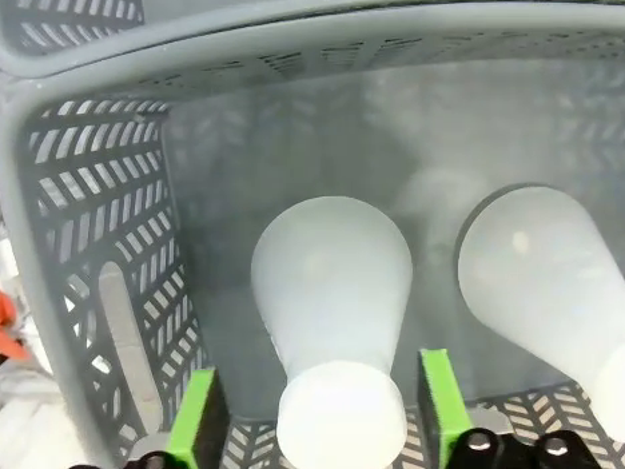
In this image, the depth of point (35, 225) is roughly 139 mm.
A straight line from point (59, 412) to point (552, 78) would be 1569 mm long.
Relative to the camera, point (389, 0) sits at a depth of 111 mm.
Between point (59, 412) and point (119, 70), the greater distance from the camera belongs to point (59, 412).
The camera's distance to point (158, 424) comes out to 205 mm.
